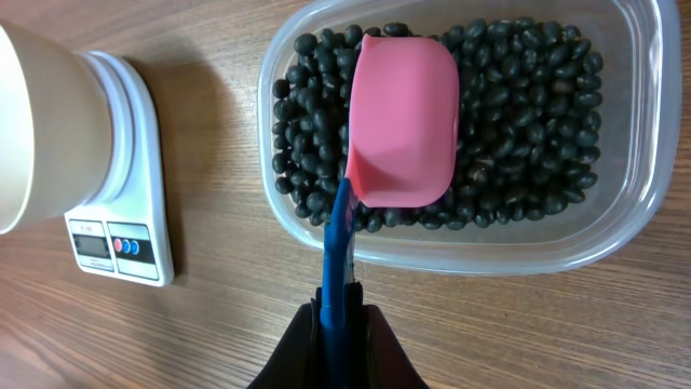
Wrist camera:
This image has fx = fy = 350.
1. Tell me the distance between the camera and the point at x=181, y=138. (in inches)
Roughly 12.3 inches.
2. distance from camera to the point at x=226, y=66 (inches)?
Roughly 11.0 inches.
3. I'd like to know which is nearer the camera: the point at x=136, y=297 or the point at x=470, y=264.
The point at x=470, y=264.
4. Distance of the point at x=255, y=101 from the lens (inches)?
Roughly 10.6 inches.
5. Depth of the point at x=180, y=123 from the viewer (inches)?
Roughly 12.2 inches.
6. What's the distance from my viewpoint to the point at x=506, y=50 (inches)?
Roughly 6.1 inches.
